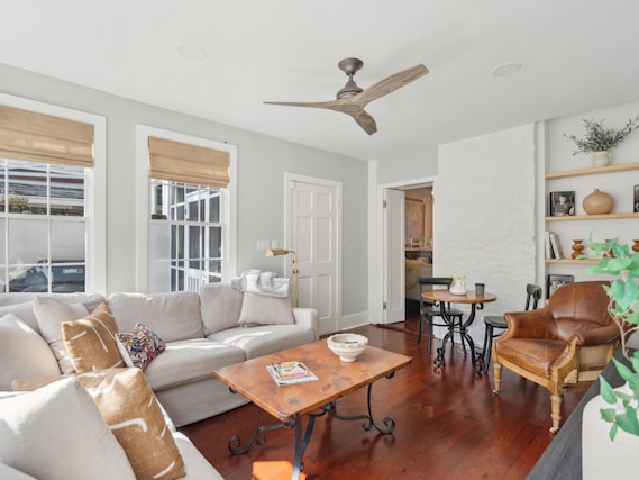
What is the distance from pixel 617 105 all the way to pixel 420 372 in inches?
125

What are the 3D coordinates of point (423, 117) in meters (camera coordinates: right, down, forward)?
(1.08, -1.27, 3.60)

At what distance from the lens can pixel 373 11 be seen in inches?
77.8

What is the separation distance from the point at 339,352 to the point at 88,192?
2.53m

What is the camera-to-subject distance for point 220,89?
292 centimetres

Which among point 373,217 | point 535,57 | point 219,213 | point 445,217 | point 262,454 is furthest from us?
point 373,217

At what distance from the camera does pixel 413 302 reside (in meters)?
6.58

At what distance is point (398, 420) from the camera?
2470 millimetres

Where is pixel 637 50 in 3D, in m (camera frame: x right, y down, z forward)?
(2.17, -1.30, 2.41)

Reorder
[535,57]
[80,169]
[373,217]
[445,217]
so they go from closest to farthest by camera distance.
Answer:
[535,57], [80,169], [445,217], [373,217]

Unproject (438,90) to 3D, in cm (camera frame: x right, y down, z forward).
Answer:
(102, -128, 298)

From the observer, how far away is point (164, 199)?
11.2 feet

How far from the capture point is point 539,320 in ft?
9.83

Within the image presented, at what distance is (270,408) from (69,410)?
94 centimetres

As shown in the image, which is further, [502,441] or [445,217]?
[445,217]

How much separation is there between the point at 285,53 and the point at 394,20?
76 centimetres

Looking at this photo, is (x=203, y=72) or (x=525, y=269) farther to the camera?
(x=525, y=269)

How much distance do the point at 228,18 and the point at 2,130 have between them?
6.36 feet

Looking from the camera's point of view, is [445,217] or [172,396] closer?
[172,396]

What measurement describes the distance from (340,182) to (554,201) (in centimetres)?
256

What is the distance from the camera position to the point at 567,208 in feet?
12.1

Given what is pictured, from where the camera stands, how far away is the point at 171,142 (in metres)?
3.35

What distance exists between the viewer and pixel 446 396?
2868mm
